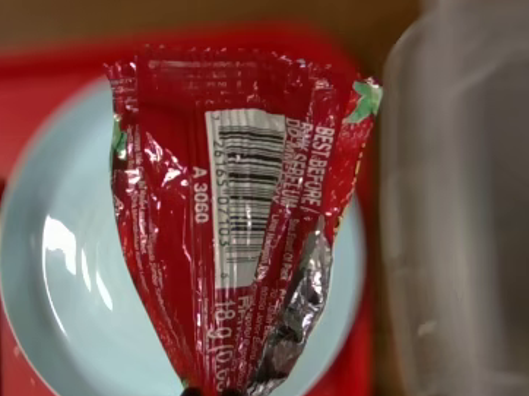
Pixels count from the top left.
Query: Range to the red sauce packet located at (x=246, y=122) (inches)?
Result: 4.0 inches
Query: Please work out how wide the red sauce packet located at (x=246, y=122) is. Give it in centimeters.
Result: 5.1 centimeters
